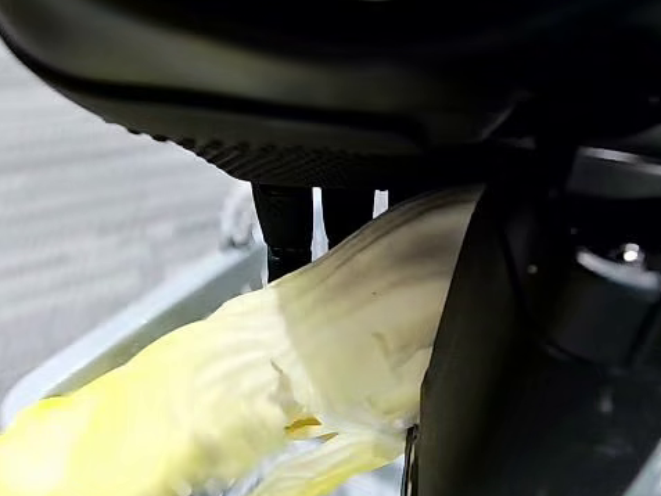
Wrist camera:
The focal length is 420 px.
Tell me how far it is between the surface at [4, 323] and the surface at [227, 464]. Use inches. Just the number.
30
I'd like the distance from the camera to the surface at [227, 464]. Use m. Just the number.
0.12
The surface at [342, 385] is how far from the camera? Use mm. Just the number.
94
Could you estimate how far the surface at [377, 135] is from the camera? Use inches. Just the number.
2
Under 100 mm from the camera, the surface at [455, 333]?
yes
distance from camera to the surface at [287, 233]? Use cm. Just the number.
13
